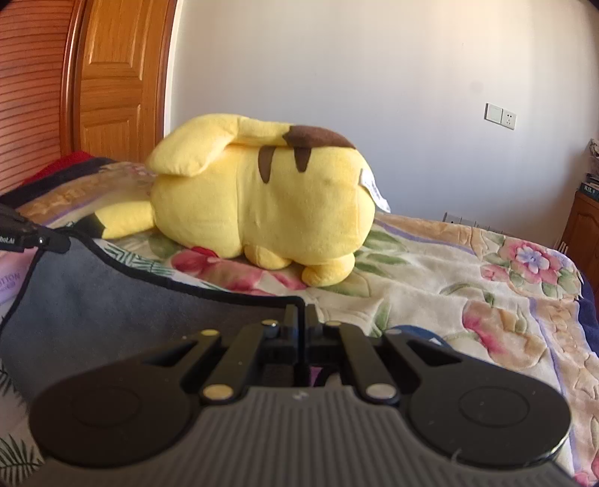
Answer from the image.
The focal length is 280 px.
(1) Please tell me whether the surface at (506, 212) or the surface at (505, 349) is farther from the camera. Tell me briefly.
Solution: The surface at (506, 212) is more distant.
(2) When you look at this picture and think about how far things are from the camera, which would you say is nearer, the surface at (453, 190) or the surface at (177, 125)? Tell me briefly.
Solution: The surface at (453, 190) is nearer the lens.
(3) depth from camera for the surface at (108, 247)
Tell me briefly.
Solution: Depth: 14 inches.
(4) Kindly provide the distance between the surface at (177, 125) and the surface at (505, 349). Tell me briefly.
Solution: Around 74 inches.
